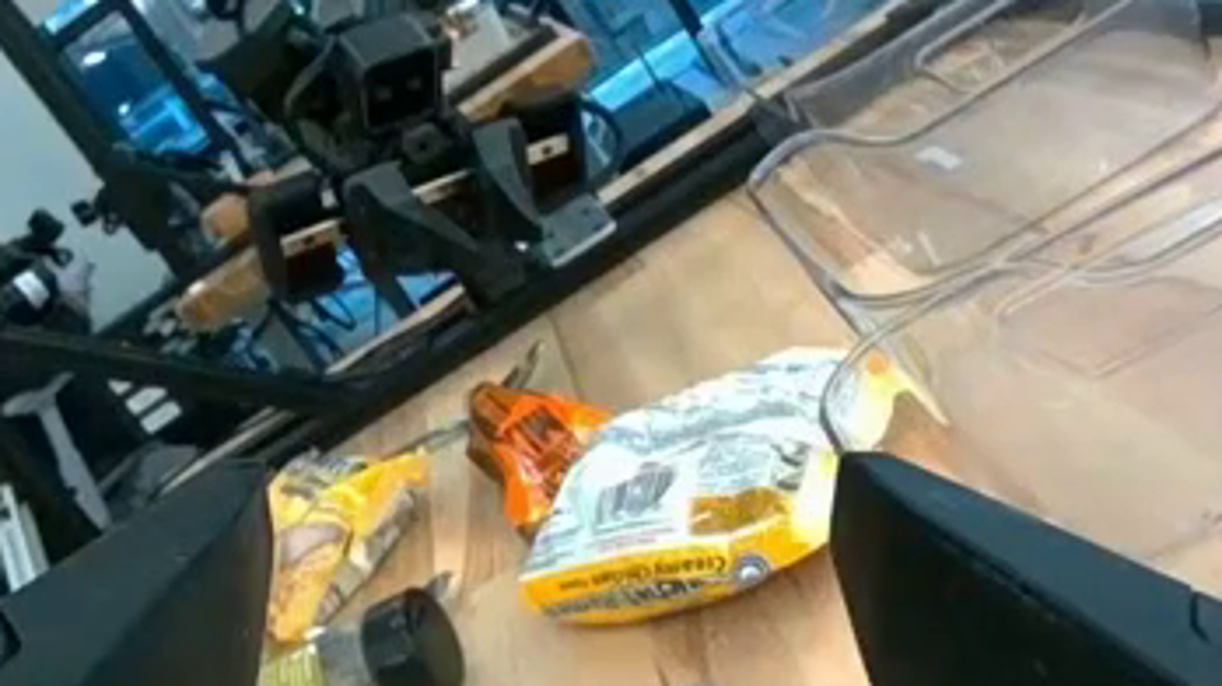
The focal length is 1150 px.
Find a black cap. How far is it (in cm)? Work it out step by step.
Pixel: (411, 645)
Edge pixels: (371, 673), (452, 633)
Apparent size = √((452 - 371)² + (673 - 633)²) = 90 px
Physical size ≈ 3.7 cm
Distance from the camera = focal length × physical size / apparent size = 1150 × 3.7 / 90 = 47.3 cm
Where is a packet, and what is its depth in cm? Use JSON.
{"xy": [691, 512], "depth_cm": 38.8}
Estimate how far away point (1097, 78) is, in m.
0.479
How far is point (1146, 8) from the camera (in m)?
0.469
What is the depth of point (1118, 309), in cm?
40.4
